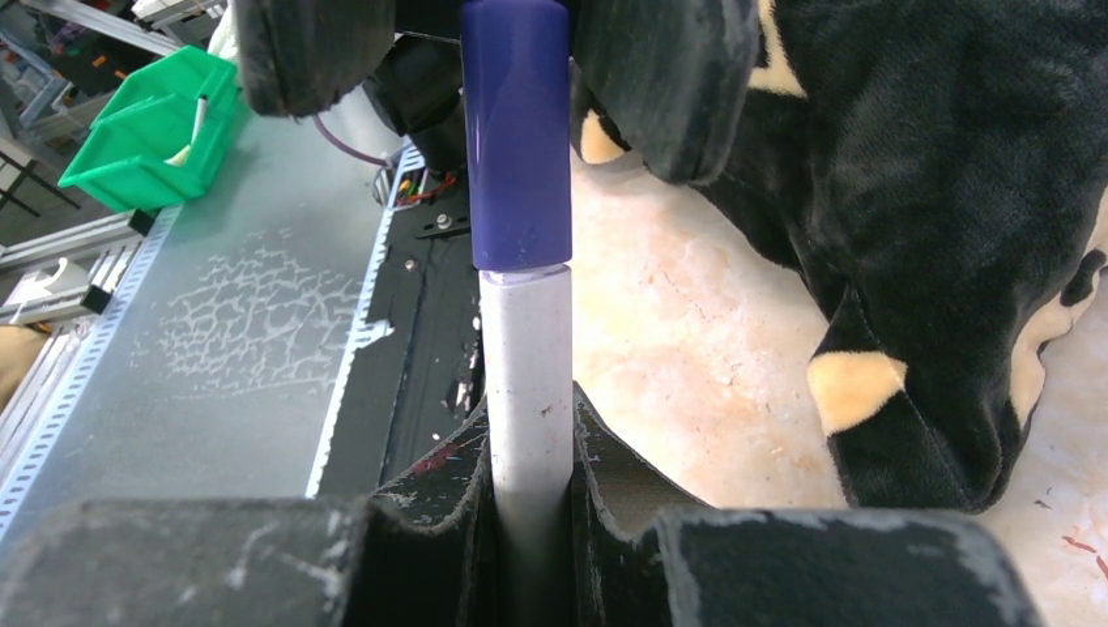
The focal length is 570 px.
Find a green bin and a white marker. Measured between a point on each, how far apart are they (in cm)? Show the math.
Green bin: at (131, 124), depth ≈ 75.4 cm
White marker: at (524, 379), depth ≈ 8.0 cm
Difference in the image plane ≈ 62.8 cm
Depth difference = 75.4 - 8.0 = 67.4 cm
Distance = sqrt(difference in the image plane^2 + depth difference^2) = sqrt(62.8^2 + 67.4^2) = 92.1 cm
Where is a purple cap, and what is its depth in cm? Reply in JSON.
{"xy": [518, 131], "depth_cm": 6.6}
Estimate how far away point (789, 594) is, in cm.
3.1
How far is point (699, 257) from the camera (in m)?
0.406
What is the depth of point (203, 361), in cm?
54.1
